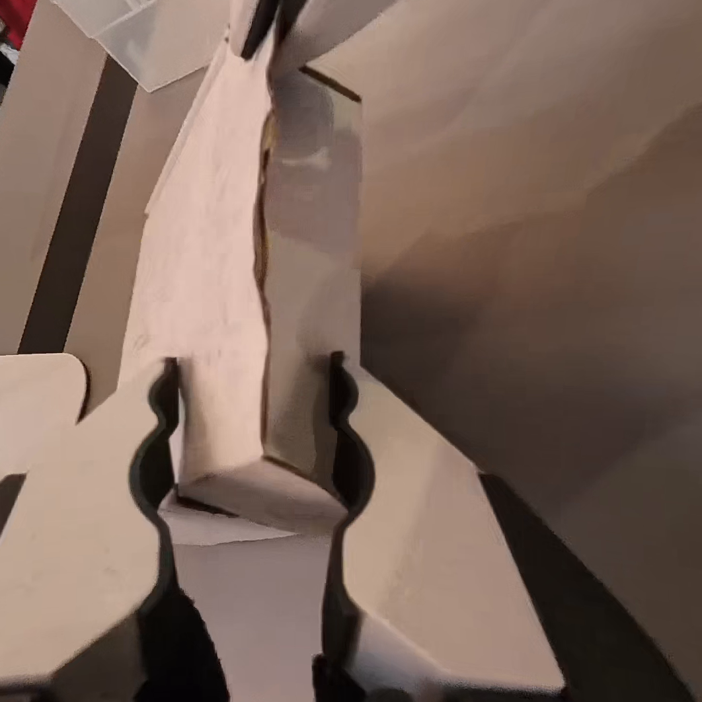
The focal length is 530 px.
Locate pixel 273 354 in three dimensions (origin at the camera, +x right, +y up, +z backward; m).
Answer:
(-0.019, -0.002, -0.122)

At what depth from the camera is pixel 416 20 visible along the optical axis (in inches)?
11.99

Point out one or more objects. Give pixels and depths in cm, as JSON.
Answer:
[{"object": "white stand plate", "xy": [4, 415], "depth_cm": 29.7}, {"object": "white mailer box", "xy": [217, 257], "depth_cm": 12.6}]

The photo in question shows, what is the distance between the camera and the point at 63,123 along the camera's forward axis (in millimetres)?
416

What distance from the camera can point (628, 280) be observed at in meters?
0.208

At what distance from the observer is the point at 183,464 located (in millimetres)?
117

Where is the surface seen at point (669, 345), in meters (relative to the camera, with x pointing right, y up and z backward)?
(0.097, -0.001, -0.194)

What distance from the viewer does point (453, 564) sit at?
77mm

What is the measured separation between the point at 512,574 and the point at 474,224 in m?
0.183

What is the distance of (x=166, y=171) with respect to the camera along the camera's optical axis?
0.745ft

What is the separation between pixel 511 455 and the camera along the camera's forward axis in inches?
7.63

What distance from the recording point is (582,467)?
0.185 metres
